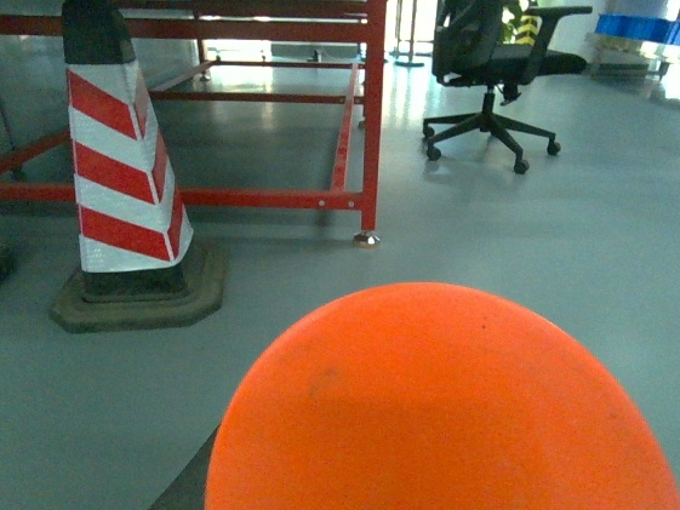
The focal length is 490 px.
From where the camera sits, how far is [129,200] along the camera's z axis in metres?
1.03

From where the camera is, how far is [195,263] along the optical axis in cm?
120.0

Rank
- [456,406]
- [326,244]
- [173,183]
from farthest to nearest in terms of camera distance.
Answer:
[326,244] → [173,183] → [456,406]

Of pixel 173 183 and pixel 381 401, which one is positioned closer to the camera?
pixel 381 401

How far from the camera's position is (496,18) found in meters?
1.84

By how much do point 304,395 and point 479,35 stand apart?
6.842 ft

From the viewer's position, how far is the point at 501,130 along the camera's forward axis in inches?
82.98

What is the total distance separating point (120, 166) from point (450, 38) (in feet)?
4.83

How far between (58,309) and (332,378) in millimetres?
1180

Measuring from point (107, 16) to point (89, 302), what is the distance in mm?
587

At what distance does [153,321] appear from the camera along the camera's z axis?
1064 millimetres

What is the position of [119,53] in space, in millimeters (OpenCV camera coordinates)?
(-416, -379, 946)

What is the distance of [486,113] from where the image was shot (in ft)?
7.19

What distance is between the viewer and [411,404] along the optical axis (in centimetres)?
7.1

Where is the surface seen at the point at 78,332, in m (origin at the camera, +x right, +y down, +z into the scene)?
(-0.563, 0.168, 1.050)

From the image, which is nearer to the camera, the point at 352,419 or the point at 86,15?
the point at 352,419

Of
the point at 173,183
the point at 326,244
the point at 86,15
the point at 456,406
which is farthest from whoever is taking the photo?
the point at 326,244

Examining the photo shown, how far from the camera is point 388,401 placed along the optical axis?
7.1cm

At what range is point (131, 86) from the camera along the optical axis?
98.2 cm

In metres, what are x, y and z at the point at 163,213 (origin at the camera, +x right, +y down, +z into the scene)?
(-0.380, -0.087, 1.061)

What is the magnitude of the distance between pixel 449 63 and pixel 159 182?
141.1 cm

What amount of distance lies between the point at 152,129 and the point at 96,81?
0.486 feet
